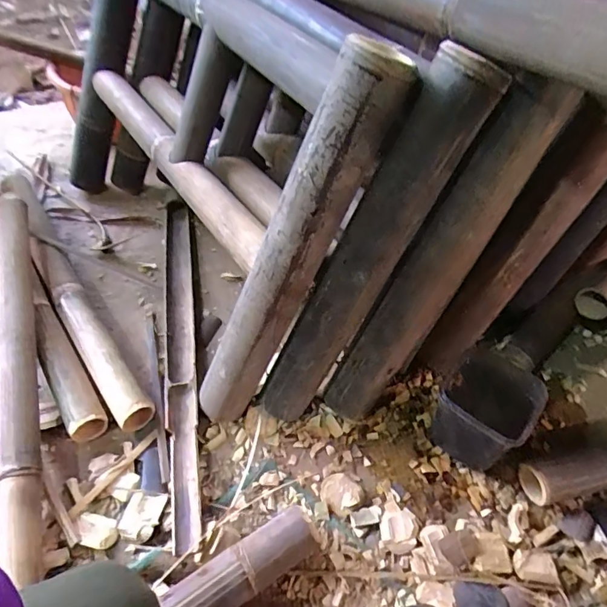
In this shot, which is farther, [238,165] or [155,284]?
[155,284]

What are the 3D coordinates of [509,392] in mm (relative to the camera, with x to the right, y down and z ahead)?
(261, 112, 605)

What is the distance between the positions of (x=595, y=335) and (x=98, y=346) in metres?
0.805

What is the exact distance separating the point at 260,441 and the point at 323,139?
416 mm

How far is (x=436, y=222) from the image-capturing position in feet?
1.710

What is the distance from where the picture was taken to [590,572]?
573 mm

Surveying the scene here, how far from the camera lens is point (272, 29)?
0.497 meters

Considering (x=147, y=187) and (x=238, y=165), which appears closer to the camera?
(x=238, y=165)

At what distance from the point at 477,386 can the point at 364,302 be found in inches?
7.58

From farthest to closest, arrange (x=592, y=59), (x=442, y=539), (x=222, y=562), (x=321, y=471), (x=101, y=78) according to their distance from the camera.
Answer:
(x=101, y=78) > (x=321, y=471) > (x=442, y=539) > (x=222, y=562) > (x=592, y=59)

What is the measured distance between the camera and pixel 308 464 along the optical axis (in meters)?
0.652

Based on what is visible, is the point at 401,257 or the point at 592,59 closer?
the point at 592,59

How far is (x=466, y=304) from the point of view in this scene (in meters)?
0.674

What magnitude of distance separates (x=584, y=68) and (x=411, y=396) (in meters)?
0.484

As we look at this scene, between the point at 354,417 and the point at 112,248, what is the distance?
0.544 meters

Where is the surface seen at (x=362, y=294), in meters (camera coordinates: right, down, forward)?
(0.069, -0.011, 0.554)

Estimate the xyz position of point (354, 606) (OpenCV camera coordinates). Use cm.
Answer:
(5.8, 34.5, 54.2)

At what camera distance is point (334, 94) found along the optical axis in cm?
43.2

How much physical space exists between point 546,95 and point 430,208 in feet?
0.473

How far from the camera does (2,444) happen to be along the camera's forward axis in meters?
0.577

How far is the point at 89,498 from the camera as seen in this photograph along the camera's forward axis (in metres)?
0.596

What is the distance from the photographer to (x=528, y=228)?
591 mm

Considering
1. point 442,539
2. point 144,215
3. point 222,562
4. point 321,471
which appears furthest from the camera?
point 144,215
